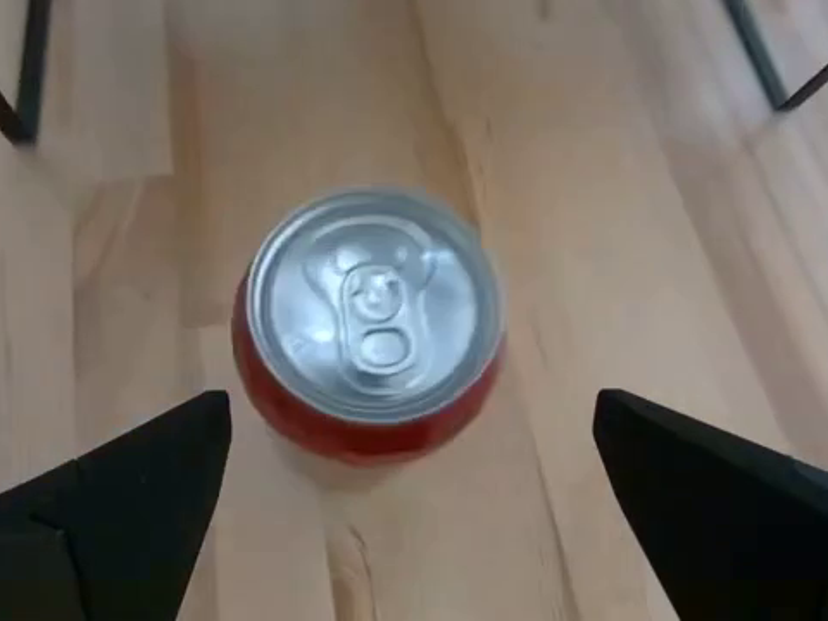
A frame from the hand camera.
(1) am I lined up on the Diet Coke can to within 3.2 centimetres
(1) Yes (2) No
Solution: 1
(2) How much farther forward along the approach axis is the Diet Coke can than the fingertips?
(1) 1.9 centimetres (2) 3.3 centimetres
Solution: 1
